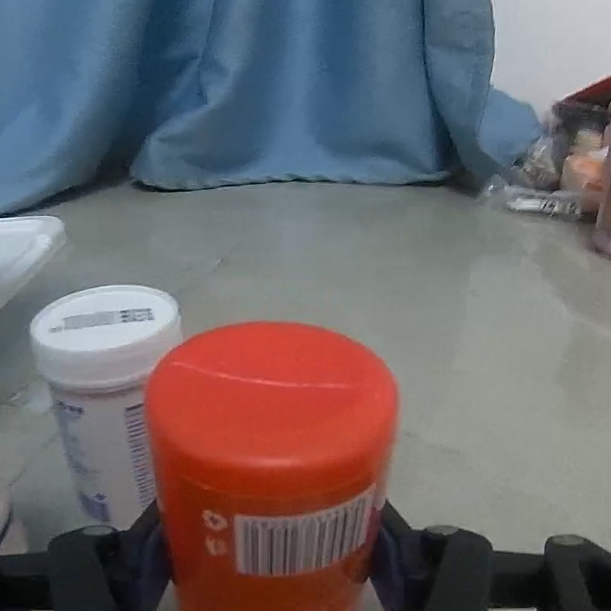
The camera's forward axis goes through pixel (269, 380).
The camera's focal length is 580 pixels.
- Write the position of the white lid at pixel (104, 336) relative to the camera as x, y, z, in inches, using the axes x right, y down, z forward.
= (-2.0, -0.4, 6.8)
